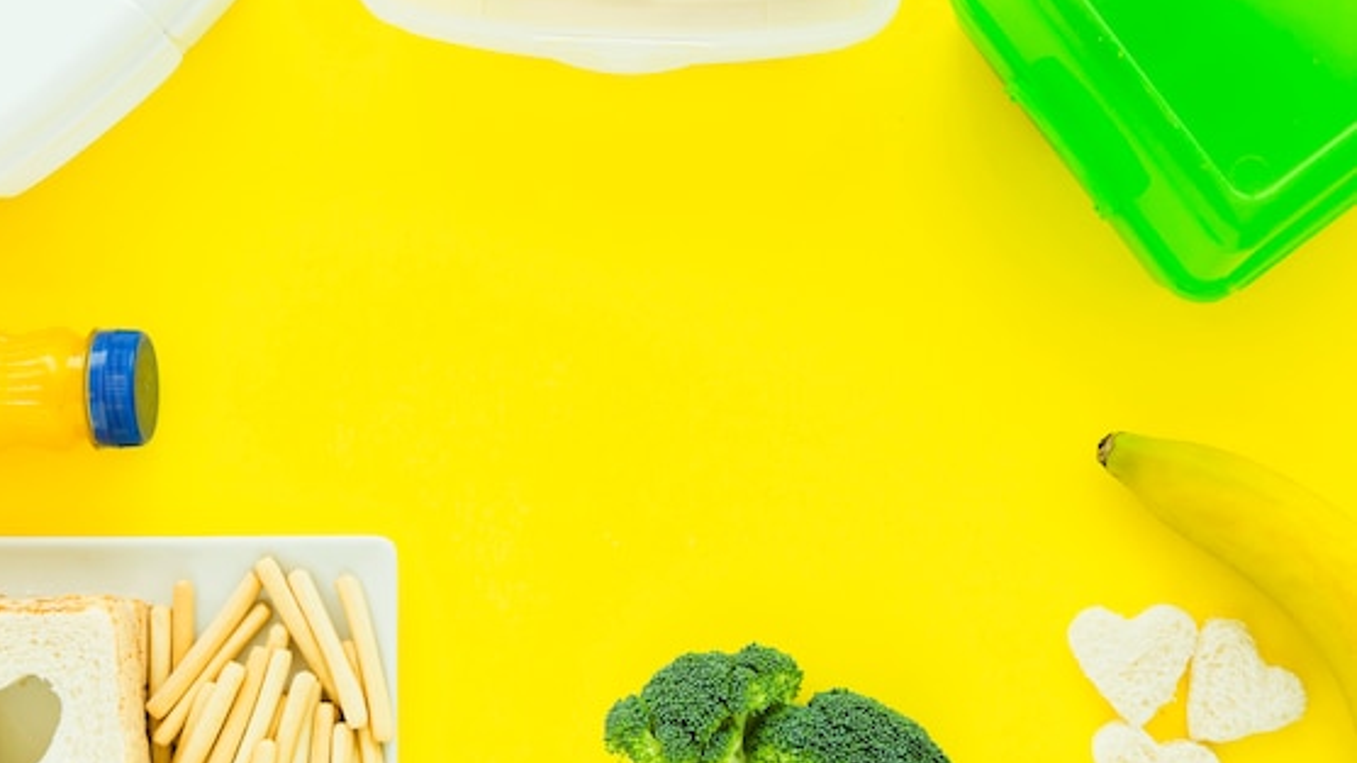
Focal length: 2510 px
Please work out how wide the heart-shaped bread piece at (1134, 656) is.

around 4.2 centimetres

